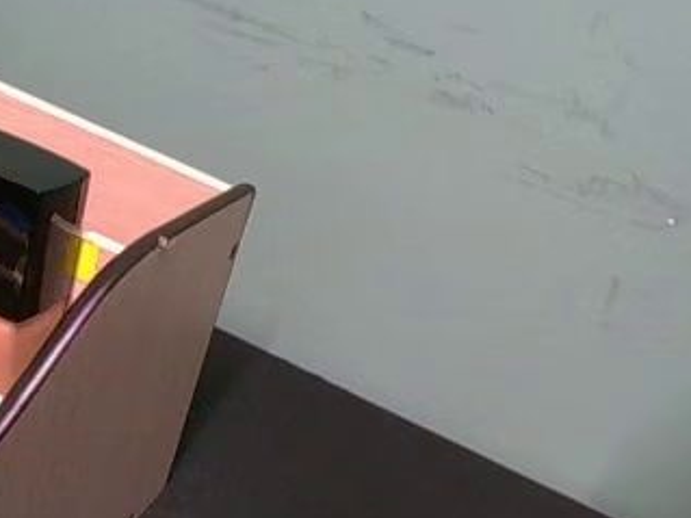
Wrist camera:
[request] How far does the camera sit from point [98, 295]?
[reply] Maybe 21.5cm.
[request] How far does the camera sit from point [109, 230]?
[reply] Maybe 31.2cm.
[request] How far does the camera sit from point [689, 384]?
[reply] Maybe 43.0cm.
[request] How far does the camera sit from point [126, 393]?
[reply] Maybe 25.9cm.
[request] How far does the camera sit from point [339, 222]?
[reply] Maybe 46.3cm.
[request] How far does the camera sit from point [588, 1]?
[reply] Maybe 39.2cm.
